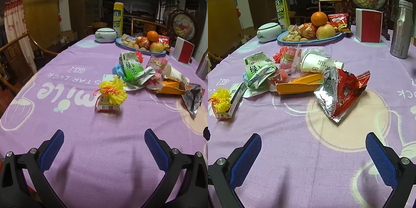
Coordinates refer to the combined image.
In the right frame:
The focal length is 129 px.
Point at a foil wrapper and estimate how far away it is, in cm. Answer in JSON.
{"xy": [339, 93], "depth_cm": 19.8}
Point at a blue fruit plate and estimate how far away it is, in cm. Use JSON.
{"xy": [312, 41], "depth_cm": 45.4}
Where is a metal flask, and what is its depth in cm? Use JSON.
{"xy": [401, 31], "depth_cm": 31.8}
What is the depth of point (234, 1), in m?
1.60
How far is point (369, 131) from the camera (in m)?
0.19
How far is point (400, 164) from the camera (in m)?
0.06
